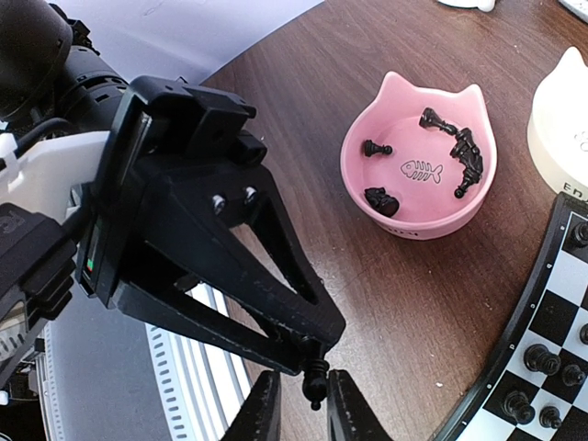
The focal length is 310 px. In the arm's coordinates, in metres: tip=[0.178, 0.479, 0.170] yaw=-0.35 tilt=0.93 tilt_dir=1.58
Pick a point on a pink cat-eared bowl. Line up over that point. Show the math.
Pink cat-eared bowl: at (405, 103)
Where the gripper would land: (313, 382)
Gap right in the picture ≈ 0.051 m
Gap up in the picture ≈ 0.210 m
Picture right, in the arm's axes = (cos(yaw), sin(yaw)) = (cos(-0.35), sin(-0.35)) = (0.939, -0.343)
Picture up, in the arm's axes = (-sin(yaw), cos(yaw)) = (0.343, 0.939)
Move = gap right × picture right + gap up × picture up = 0.051 × (0.939, -0.343) + 0.210 × (0.343, 0.939) = (0.120, 0.180) m
Goal = tip + move = (0.178, 0.479) + (0.120, 0.180) = (0.298, 0.659) m
Length of the move = √(0.120² + 0.180²) = 0.216 m
Lined up already (within 0.02 m)? 0.216 ≥ 0.02, so no
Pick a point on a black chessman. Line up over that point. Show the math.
Black chessman: at (517, 408)
Where the gripper would land: (313, 382)
Gap right in the picture ≈ 0.090 m
Gap up in the picture ≈ -0.040 m
Picture right, in the arm's axes = (cos(yaw), sin(yaw)) = (cos(-0.35), sin(-0.35)) = (0.939, -0.343)
Picture up, in the arm's axes = (-sin(yaw), cos(yaw)) = (0.343, 0.939)
Move = gap right × picture right + gap up × picture up = 0.090 × (0.939, -0.343) + (-0.040) × (0.343, 0.939) = (0.071, -0.068) m
Goal = tip + move = (0.178, 0.479) + (0.071, -0.068) = (0.249, 0.411) m
Length of the move = √(0.071² + (-0.068)²) = 0.098 m
Lined up already (within 0.02 m)? 0.098 ≥ 0.02, so no
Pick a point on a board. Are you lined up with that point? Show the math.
Board: at (549, 316)
Where the gripper would land: (313, 382)
Gap right in the picture ≈ 0.126 m
Gap up in the picture ≈ 0.014 m
Picture right, in the arm's axes = (cos(yaw), sin(yaw)) = (cos(-0.35), sin(-0.35)) = (0.939, -0.343)
Picture up, in the arm's axes = (-sin(yaw), cos(yaw)) = (0.343, 0.939)
Move = gap right × picture right + gap up × picture up = 0.126 × (0.939, -0.343) + 0.014 × (0.343, 0.939) = (0.123, -0.030) m
Goal = tip + move = (0.178, 0.479) + (0.123, -0.030) = (0.301, 0.449) m
Length of the move = √(0.123² + (-0.030)²) = 0.127 m
Lined up (within 0.02 m)? 0.127 ≥ 0.02, so no
